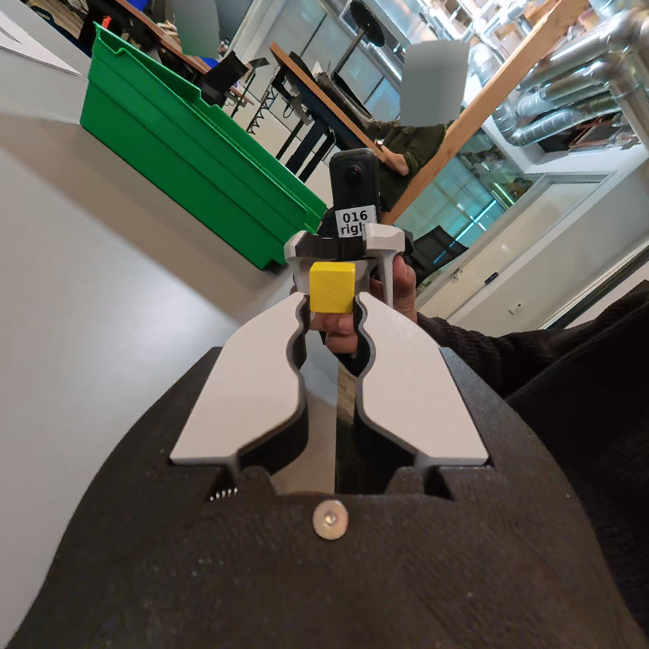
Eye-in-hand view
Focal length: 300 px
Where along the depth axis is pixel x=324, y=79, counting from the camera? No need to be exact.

57 in

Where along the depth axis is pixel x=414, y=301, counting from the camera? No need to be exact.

10 in

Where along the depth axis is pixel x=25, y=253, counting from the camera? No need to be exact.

7 in

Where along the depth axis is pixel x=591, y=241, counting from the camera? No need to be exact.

101 in

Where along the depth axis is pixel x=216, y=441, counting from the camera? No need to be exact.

3 in

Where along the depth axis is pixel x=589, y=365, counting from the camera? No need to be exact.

11 in

